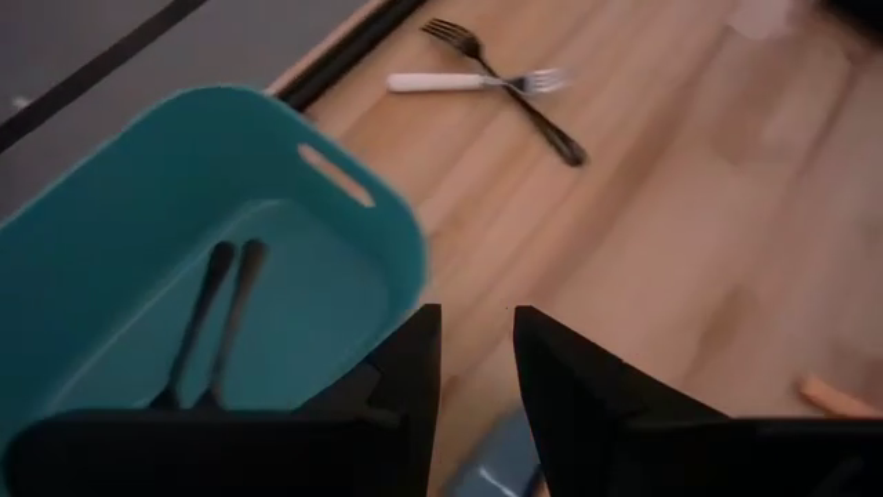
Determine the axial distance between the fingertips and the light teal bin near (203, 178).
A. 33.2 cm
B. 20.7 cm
B
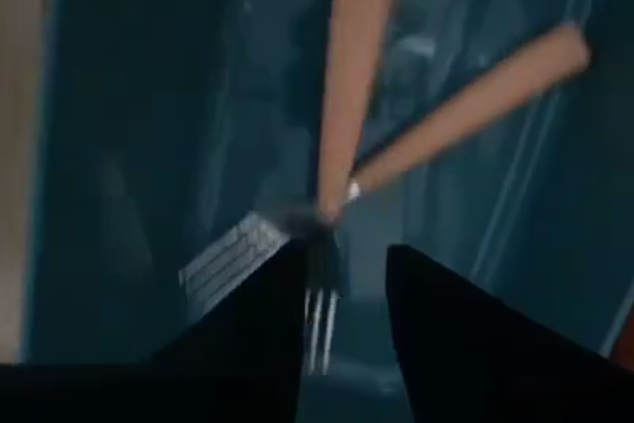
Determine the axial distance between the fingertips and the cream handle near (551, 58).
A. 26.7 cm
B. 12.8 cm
B
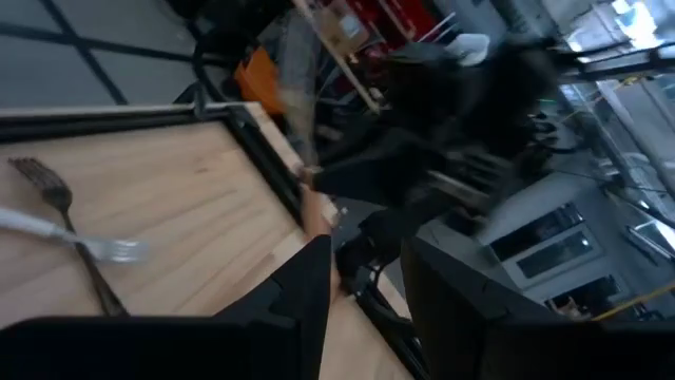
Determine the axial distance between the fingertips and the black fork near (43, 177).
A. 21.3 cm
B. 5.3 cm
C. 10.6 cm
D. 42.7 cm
A
